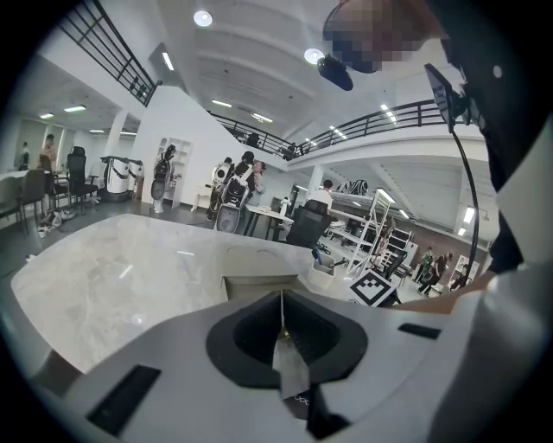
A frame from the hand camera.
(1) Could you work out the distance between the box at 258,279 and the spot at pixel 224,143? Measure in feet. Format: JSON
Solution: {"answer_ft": 13.6}
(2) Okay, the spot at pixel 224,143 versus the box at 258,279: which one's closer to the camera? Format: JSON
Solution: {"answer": "box at 258,279"}
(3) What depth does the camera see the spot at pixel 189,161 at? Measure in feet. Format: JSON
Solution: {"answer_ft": 9.9}
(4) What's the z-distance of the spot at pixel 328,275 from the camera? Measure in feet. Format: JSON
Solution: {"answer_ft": 1.5}
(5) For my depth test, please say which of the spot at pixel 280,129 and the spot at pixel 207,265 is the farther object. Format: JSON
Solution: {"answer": "spot at pixel 280,129"}
